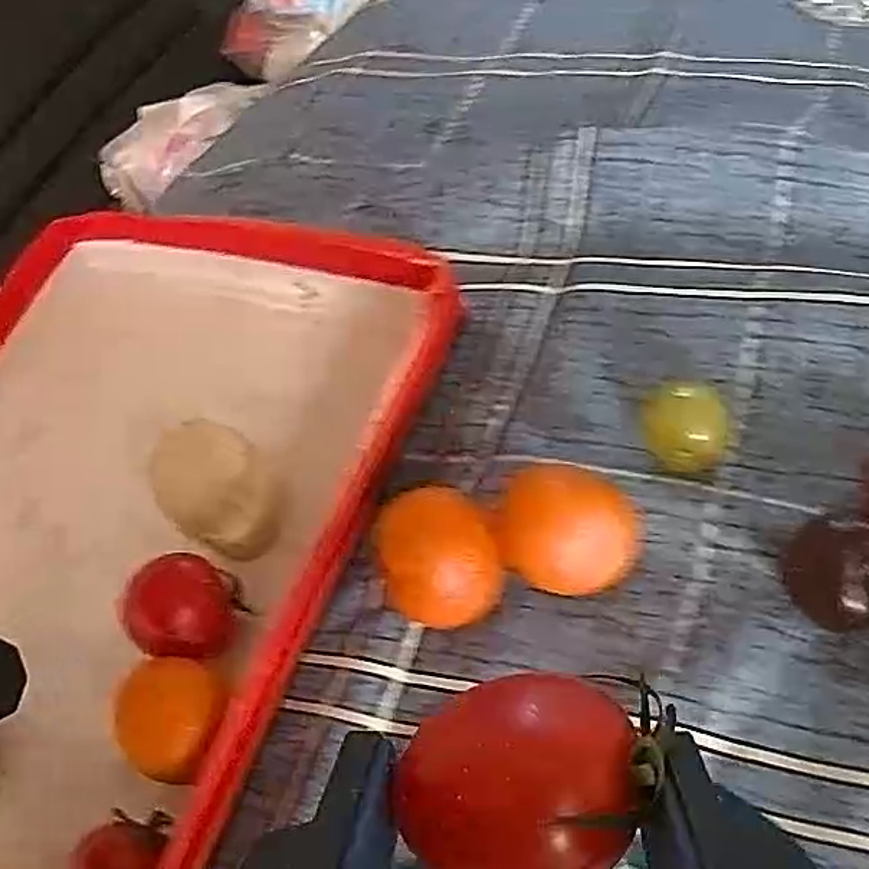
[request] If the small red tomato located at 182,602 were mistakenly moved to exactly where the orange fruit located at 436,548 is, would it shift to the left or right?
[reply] right
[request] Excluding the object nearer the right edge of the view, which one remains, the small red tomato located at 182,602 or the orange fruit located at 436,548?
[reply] the small red tomato
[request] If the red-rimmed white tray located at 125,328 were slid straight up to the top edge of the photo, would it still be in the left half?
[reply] yes
